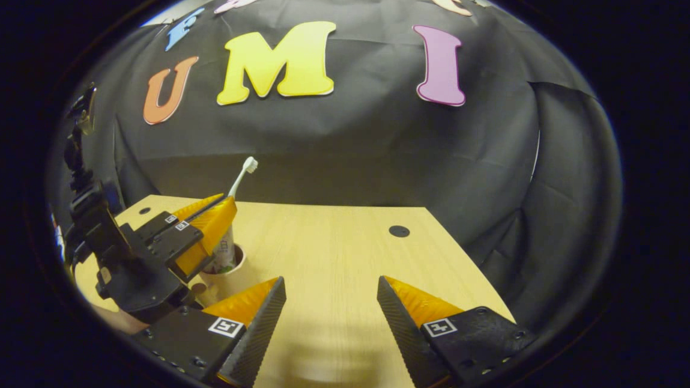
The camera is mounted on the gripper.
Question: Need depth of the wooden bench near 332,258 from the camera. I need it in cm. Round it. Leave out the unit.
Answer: 36

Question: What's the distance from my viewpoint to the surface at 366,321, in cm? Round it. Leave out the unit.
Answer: 22

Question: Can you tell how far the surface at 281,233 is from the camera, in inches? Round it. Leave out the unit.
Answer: 17

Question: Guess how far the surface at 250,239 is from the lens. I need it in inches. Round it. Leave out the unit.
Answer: 15

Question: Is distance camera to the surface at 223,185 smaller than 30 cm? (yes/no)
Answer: No.

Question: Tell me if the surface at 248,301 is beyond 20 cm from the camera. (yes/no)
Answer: No.

